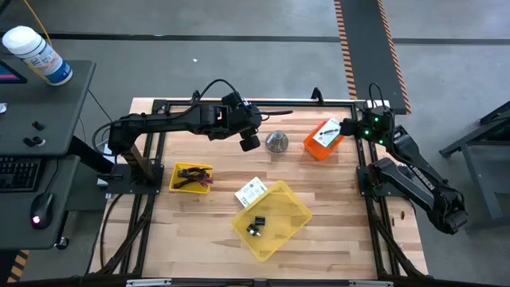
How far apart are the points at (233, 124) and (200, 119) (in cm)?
8.7
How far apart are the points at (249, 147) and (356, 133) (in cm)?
40.5
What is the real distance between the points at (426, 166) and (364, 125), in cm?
23.3
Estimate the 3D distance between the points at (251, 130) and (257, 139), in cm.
3.7
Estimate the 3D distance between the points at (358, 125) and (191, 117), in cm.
59.6
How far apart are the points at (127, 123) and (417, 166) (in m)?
0.811
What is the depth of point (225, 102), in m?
0.794
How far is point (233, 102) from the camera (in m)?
0.783
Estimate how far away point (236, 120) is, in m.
0.667
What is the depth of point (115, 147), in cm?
66.1
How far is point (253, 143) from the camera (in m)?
0.792
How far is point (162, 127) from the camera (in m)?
0.641
